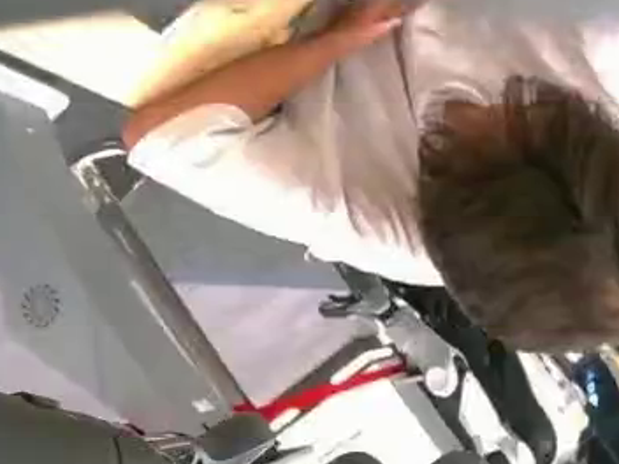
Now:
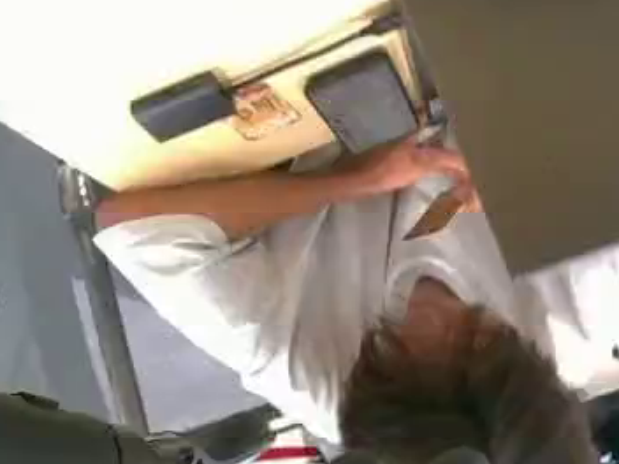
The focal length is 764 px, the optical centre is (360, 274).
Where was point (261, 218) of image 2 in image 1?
[275, 94]
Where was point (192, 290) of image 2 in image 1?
[236, 172]
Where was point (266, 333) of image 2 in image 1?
[318, 193]
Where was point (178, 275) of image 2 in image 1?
[218, 162]
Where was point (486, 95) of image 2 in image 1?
out of view
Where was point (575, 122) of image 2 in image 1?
out of view
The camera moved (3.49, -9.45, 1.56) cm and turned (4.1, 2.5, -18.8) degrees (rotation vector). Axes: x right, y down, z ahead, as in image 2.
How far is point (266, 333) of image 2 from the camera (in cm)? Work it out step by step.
Match in image 1: (318, 193)
Lens distortion: small
Corrected for the turn = (318, 193) rotated by (-4.1, -2.5, 18.8) degrees = (305, 232)
Disparity in y = 232 − 333 = -101 px
Pixels from centre = 232 − 274 = -42 px
Depth = (focal length × move down − pixels from centre × move ahead) / disparity = (764 × (-9.45) − (-42) × 1.56) / (-101) = (-7219.8 − (-65.52)) / (-101) = -7154.28 / (-101) = 70.8 cm
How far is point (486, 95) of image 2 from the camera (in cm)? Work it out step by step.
Match in image 1: out of view, so can't triangulate
Depth ≈ 45.6 cm
